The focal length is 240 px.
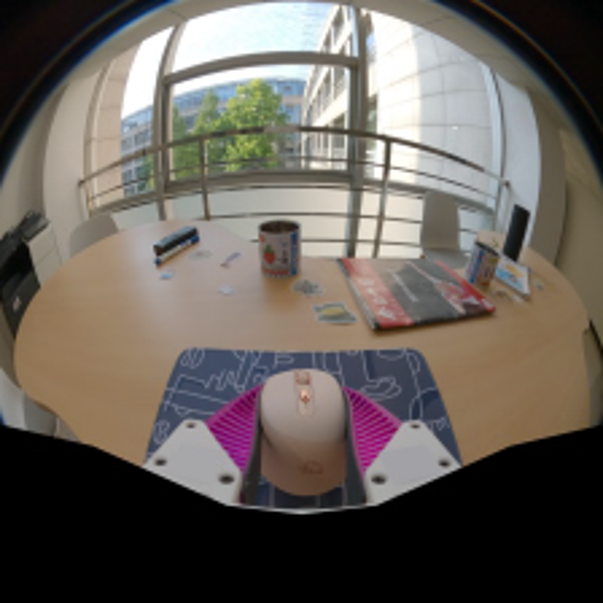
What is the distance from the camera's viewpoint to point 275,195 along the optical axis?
5.244 feet

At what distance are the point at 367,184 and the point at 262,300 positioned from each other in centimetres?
161.2

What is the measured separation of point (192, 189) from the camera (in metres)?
1.532

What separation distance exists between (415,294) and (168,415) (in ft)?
1.302

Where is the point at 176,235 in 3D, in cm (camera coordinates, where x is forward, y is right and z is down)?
(50.7, -31.0, -16.1)

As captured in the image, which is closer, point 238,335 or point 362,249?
point 238,335

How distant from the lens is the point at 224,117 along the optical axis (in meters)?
1.215

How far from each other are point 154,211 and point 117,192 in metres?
0.511

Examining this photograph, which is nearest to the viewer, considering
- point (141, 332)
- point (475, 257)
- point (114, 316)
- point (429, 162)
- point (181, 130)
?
point (141, 332)

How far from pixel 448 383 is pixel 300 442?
218 millimetres

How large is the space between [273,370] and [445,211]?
154.4cm

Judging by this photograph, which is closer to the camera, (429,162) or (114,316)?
(114,316)

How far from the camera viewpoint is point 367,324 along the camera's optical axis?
316 mm

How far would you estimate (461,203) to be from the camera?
165.6 cm

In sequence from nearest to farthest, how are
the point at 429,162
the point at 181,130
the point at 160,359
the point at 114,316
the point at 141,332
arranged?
the point at 160,359
the point at 141,332
the point at 114,316
the point at 181,130
the point at 429,162

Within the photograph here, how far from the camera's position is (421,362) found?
253mm

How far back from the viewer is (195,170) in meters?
1.458

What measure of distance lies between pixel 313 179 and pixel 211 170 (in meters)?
0.762

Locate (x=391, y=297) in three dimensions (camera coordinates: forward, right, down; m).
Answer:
(0.360, 0.144, -0.005)

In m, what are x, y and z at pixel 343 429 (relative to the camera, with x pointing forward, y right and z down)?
(0.111, 0.022, 0.069)

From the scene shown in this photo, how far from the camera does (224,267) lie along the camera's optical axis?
43.8cm

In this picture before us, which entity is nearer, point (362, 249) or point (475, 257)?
point (475, 257)

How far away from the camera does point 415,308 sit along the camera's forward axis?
1.104ft
